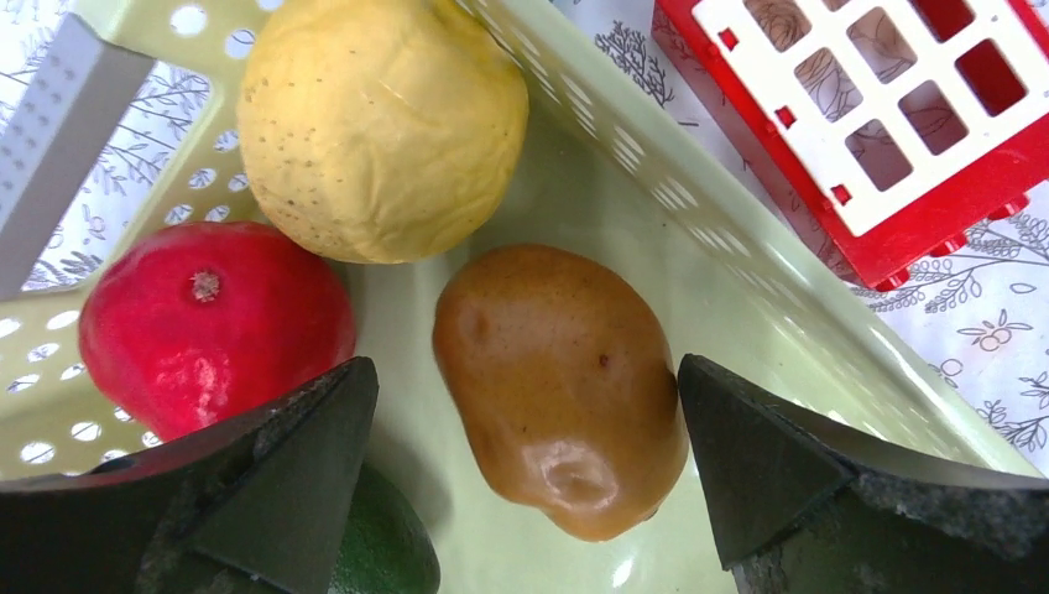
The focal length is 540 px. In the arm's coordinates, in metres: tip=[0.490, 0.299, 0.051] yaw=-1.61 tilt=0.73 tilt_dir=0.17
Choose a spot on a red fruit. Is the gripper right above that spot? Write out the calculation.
Red fruit: at (210, 322)
Where the gripper would land: (526, 368)
Error right in the picture ≈ -0.078 m
Error up in the picture ≈ 0.016 m
Picture right, in the arm's axes = (cos(yaw), sin(yaw)) = (cos(-1.61), sin(-1.61)) = (-0.039, -0.999)
Picture up, in the arm's axes = (-sin(yaw), cos(yaw)) = (0.999, -0.039)
Move = error right · picture right + error up · picture up = -0.078 · (-0.039, -0.999) + 0.016 · (0.999, -0.039) = (0.019, 0.077) m
New position = tip + move = (0.490, 0.299) + (0.019, 0.077) = (0.509, 0.376) m
Length of the move = √(0.019² + 0.077²) = 0.079 m
Lined up (within 0.02 m)? 0.079 ≥ 0.02, so no
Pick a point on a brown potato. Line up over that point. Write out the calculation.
Brown potato: at (564, 410)
Where the gripper would land: (526, 368)
Error right in the picture ≈ 0.012 m
Error up in the picture ≈ -0.006 m
Picture right, in the arm's axes = (cos(yaw), sin(yaw)) = (cos(-1.61), sin(-1.61)) = (-0.039, -0.999)
Picture up, in the arm's axes = (-sin(yaw), cos(yaw)) = (0.999, -0.039)
Move = error right · picture right + error up · picture up = 0.012 · (-0.039, -0.999) + (-0.006) · (0.999, -0.039) = (-0.006, -0.012) m
New position = tip + move = (0.490, 0.299) + (-0.006, -0.012) = (0.484, 0.287) m
Length of the move = √((-0.006)² + (-0.012)²) = 0.013 m
Already lined up (within 0.02 m)? 0.013 < 0.02, so yes
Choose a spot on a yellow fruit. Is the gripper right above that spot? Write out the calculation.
Yellow fruit: at (379, 124)
Where the gripper would land: (526, 368)
Error right in the picture ≈ -0.025 m
Error up in the picture ≈ 0.062 m
Picture right, in the arm's axes = (cos(yaw), sin(yaw)) = (cos(-1.61), sin(-1.61)) = (-0.039, -0.999)
Picture up, in the arm's axes = (-sin(yaw), cos(yaw)) = (0.999, -0.039)
Move = error right · picture right + error up · picture up = -0.025 · (-0.039, -0.999) + 0.062 · (0.999, -0.039) = (0.063, 0.023) m
New position = tip + move = (0.490, 0.299) + (0.063, 0.023) = (0.553, 0.322) m
Length of the move = √(0.063² + 0.023²) = 0.067 m
Lined up (within 0.02 m)? 0.067 ≥ 0.02, so no
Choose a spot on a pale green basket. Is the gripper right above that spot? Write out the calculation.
Pale green basket: at (742, 309)
Where the gripper would land: (526, 368)
Error right in the picture ≈ 0.064 m
Error up in the picture ≈ 0.012 m
Picture right, in the arm's axes = (cos(yaw), sin(yaw)) = (cos(-1.61), sin(-1.61)) = (-0.039, -0.999)
Picture up, in the arm's axes = (-sin(yaw), cos(yaw)) = (0.999, -0.039)
Move = error right · picture right + error up · picture up = 0.064 · (-0.039, -0.999) + 0.012 · (0.999, -0.039) = (0.009, -0.064) m
New position = tip + move = (0.490, 0.299) + (0.009, -0.064) = (0.499, 0.235) m
Length of the move = √(0.009² + (-0.064)²) = 0.065 m
Lined up (within 0.02 m)? 0.065 ≥ 0.02, so no
